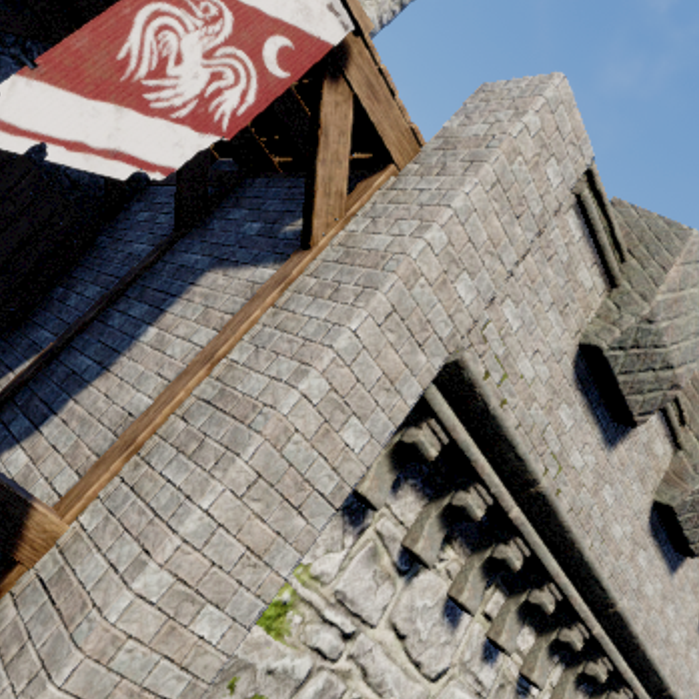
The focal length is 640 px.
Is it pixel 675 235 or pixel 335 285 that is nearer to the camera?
pixel 335 285

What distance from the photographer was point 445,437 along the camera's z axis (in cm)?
556

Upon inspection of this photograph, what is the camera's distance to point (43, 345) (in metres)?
7.38

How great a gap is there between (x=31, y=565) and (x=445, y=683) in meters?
4.36

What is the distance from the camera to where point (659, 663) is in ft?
30.1

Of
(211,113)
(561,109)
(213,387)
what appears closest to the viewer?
(211,113)

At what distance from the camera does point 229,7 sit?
4319 millimetres

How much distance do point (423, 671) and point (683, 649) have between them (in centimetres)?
530

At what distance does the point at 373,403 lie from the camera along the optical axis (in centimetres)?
479

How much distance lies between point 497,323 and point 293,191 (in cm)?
269

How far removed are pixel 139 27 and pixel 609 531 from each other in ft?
23.0

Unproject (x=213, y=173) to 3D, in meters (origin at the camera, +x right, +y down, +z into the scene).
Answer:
(-1.84, -2.42, 8.57)

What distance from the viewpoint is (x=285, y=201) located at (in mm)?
6684

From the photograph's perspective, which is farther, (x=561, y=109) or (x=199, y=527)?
(x=561, y=109)

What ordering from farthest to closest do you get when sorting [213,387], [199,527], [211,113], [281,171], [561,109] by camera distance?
[281,171] → [561,109] → [213,387] → [211,113] → [199,527]

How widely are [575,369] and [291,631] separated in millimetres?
3588

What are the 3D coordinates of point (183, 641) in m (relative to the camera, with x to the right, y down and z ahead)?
(-1.01, 1.76, 4.19)

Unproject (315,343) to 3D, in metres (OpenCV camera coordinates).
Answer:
(-0.23, -0.06, 4.60)

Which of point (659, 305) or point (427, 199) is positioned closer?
point (427, 199)

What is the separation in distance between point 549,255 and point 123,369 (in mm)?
4034

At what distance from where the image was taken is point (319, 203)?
5.41 m

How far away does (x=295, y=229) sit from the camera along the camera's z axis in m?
6.08

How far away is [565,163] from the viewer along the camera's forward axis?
5.73 metres
